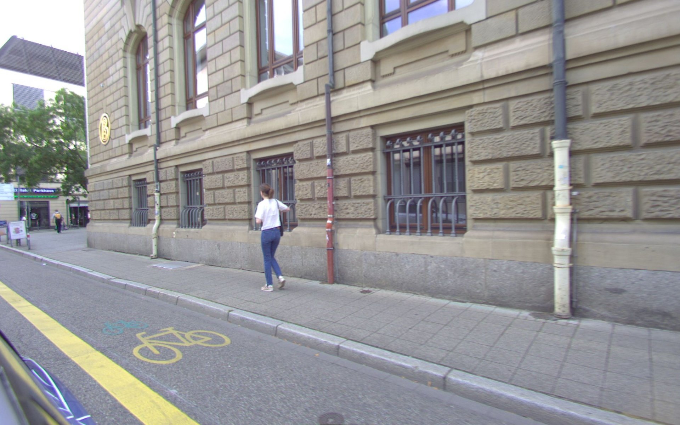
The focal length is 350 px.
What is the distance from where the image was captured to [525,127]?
448 centimetres

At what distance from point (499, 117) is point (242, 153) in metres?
5.63

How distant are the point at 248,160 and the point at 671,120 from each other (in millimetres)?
7098

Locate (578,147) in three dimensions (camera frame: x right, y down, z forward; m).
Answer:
(2.86, -0.72, 4.14)

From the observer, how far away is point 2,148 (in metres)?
32.1

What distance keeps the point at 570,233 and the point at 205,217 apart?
892cm

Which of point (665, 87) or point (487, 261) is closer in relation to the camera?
point (665, 87)

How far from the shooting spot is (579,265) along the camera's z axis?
405 centimetres

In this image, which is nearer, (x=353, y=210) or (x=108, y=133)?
(x=353, y=210)

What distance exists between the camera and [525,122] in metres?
4.49

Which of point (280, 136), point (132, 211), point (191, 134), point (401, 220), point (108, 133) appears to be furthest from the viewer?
point (108, 133)

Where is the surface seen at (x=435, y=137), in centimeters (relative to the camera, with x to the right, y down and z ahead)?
(155, -110, 544)

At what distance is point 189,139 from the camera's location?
10106 mm

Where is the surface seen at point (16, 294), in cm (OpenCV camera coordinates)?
(-635, 162, 705)

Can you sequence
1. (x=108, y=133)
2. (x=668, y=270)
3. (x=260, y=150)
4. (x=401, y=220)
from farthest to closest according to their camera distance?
(x=108, y=133) > (x=260, y=150) > (x=401, y=220) > (x=668, y=270)

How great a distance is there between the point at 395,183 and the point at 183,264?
6561mm

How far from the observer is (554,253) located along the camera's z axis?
13.9 feet

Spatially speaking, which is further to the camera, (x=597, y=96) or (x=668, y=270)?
(x=597, y=96)

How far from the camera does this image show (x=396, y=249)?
18.5 feet

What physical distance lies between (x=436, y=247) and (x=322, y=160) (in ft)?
8.82

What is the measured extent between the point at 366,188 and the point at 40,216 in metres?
55.2

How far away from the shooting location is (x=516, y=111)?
4.56 m

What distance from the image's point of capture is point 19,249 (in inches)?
654
